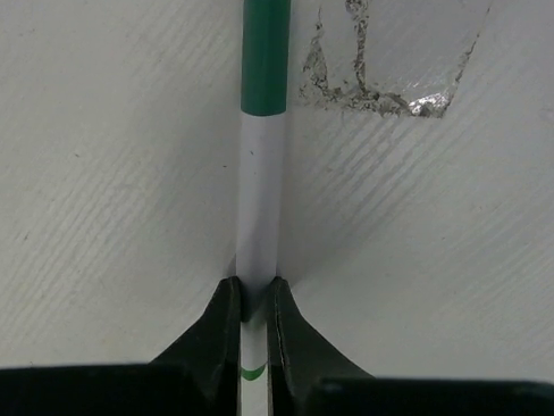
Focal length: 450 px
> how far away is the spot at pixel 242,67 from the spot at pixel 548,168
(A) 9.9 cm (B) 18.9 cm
A
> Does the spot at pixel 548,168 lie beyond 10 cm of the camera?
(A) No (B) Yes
B
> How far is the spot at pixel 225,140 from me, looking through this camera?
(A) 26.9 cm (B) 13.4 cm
B
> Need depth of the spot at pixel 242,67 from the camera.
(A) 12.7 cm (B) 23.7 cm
A
